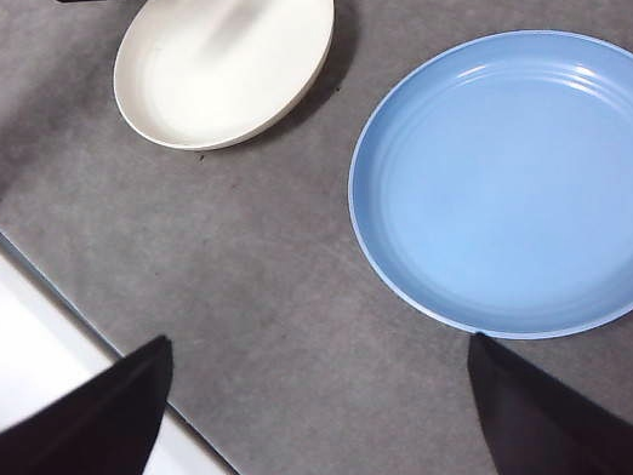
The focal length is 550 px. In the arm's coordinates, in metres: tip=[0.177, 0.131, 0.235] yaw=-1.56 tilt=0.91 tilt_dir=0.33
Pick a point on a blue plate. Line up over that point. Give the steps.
Blue plate: pixel (524, 179)
Spot straight below the gripper: (461, 442)
Error right in the image ≈ 0.056 m
Error up in the image ≈ 0.150 m
Image right, in the arm's axes = (cos(yaw), sin(yaw)) = (cos(-1.56), sin(-1.56)) = (0.011, -1.000)
Image up, in the arm's axes = (-sin(yaw), cos(yaw)) = (1.000, 0.011)
Move = error right × image right + error up × image up = 0.056 × (0.011, -1.000) + 0.150 × (1.000, 0.011) = (0.151, -0.054) m
Goal = tip + move = (0.177, 0.131) + (0.151, -0.054) = (0.328, 0.077) m
Distance to move = √(0.151² + (-0.054)²) = 0.160 m
Lined up to begin with (within 0.02 m)? 0.160 ≥ 0.02, so no
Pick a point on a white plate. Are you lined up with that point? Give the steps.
White plate: pixel (220, 56)
Spot straight below the gripper: (461, 442)
Error right in the image ≈ -0.167 m
Error up in the image ≈ 0.308 m
Image right, in the arm's axes = (cos(yaw), sin(yaw)) = (cos(-1.56), sin(-1.56)) = (0.011, -1.000)
Image up, in the arm's axes = (-sin(yaw), cos(yaw)) = (1.000, 0.011)
Move = error right × image right + error up × image up = -0.167 × (0.011, -1.000) + 0.308 × (1.000, 0.011) = (0.306, 0.170) m
Goal = tip + move = (0.177, 0.131) + (0.306, 0.170) = (0.483, 0.301) m
Distance to move = √(0.306² + 0.170²) = 0.350 m
Lined up (within 0.02 m)? 0.350 ≥ 0.02, so no
